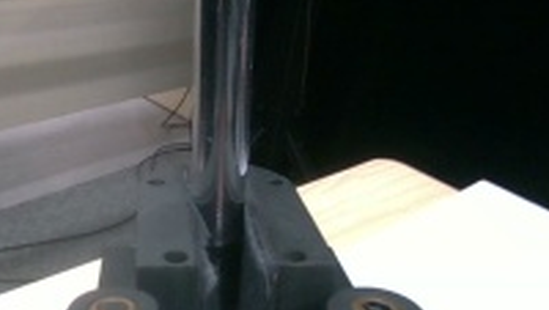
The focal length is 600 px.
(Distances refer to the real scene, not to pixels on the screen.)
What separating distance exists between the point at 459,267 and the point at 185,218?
412mm

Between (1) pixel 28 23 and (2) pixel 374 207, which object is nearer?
(2) pixel 374 207

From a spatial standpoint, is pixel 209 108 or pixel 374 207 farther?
pixel 374 207

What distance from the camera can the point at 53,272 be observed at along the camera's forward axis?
1376 mm

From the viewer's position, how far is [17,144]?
1763 millimetres

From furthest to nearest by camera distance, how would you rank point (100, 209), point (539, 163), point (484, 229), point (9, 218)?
point (100, 209), point (9, 218), point (539, 163), point (484, 229)

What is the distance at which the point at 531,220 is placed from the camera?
0.550 metres

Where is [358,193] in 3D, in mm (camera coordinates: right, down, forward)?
(75, 37, 582)

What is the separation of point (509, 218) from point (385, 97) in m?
0.858

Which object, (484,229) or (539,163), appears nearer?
(484,229)

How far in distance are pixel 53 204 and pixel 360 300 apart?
5.513ft

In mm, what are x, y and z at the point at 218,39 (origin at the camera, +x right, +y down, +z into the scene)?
(-8, -16, 84)

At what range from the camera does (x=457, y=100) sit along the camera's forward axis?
125.5cm

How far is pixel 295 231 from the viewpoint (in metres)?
0.088

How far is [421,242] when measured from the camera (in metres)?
0.488

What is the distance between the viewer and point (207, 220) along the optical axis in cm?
9.2

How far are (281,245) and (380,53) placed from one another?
4.364ft

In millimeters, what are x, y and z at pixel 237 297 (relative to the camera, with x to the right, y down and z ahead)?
(-6, 23, 94)

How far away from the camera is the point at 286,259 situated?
0.081 metres

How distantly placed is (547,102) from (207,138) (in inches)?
44.63

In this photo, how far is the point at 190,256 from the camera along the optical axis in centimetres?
7.8

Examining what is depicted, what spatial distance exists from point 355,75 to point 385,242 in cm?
99.1

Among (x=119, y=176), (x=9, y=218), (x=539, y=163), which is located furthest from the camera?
(x=119, y=176)
